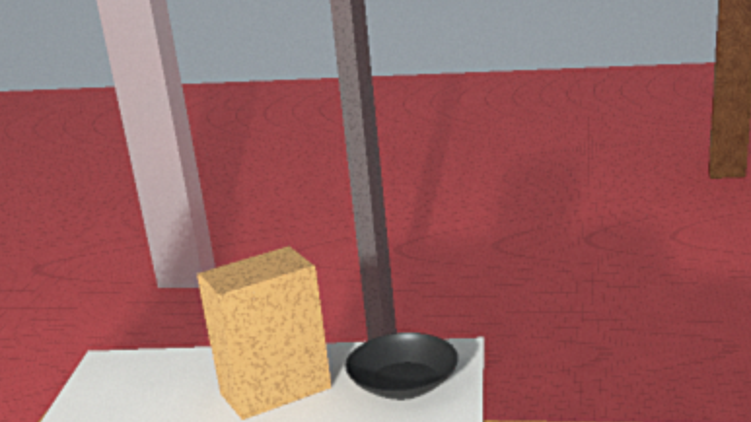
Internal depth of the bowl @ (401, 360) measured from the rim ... 21 mm
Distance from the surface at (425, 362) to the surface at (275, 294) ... 170 mm
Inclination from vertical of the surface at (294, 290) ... 0 deg
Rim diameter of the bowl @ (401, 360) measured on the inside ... 103 mm
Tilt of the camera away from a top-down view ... 68 deg
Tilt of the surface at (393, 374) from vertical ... 89 deg
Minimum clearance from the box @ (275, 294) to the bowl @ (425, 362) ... 16 mm
